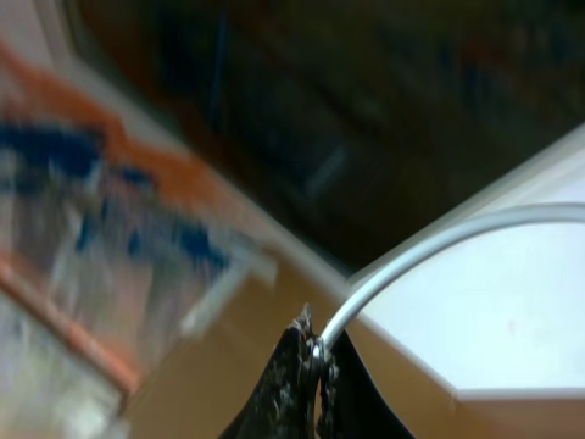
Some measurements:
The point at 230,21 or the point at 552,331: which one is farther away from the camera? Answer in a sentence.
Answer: The point at 230,21 is the farther one.
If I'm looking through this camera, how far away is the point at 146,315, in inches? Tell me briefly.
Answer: Looks like 33.4 inches.
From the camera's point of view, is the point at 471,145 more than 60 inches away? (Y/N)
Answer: N
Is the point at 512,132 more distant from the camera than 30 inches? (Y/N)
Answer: Y
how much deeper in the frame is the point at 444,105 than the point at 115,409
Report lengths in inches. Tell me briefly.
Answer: 19.1 inches farther.
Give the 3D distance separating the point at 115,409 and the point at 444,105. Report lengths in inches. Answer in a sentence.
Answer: It's about 47.6 inches.
